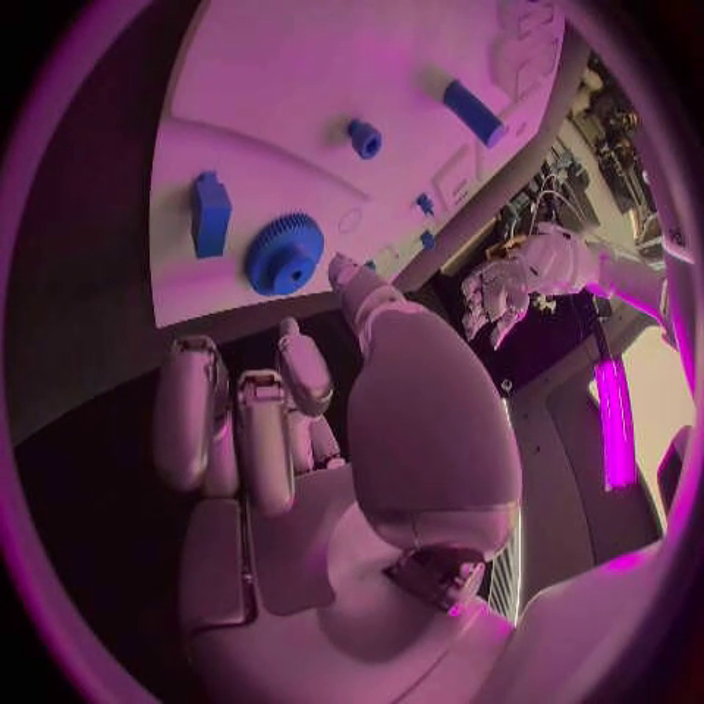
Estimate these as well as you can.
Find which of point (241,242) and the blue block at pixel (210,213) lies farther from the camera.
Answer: point (241,242)
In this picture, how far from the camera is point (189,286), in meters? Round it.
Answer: 0.10
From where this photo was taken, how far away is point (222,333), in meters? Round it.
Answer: 0.18
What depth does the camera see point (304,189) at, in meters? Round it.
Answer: 0.10
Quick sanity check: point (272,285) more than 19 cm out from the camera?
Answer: No.
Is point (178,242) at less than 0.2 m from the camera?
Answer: Yes.
